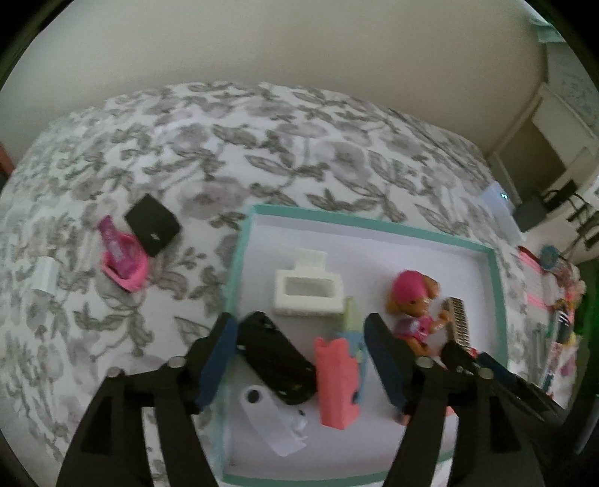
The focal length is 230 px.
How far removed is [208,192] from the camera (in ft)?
0.75

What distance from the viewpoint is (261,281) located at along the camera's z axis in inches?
7.76

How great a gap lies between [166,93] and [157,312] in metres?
0.42

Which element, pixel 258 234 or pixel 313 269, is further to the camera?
pixel 258 234

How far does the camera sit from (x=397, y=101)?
1.204 ft

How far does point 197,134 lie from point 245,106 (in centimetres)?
9.6

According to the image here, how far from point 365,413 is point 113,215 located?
337mm

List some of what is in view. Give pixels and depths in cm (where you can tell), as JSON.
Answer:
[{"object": "pink toy", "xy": [122, 259], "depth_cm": 16.3}, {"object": "black square block", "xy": [152, 225], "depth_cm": 17.7}, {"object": "black oblong case", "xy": [277, 362], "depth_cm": 14.8}, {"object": "coral block", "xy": [337, 382], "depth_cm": 13.3}, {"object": "teal-rimmed white box", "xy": [500, 296]}]

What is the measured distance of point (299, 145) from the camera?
0.27 metres

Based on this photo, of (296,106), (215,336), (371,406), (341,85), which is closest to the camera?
(215,336)

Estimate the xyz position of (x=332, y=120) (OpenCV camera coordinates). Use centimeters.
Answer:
(5.3, -21.2, 30.7)

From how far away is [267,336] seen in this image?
0.509ft

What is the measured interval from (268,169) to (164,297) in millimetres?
175

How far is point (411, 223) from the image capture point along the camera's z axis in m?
0.25

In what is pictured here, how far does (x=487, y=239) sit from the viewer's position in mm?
261

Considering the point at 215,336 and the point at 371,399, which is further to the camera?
the point at 371,399

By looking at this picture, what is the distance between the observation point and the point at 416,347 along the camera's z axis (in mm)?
162

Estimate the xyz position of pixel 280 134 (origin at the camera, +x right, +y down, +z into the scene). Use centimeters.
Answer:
(-2.4, -16.1, 27.0)
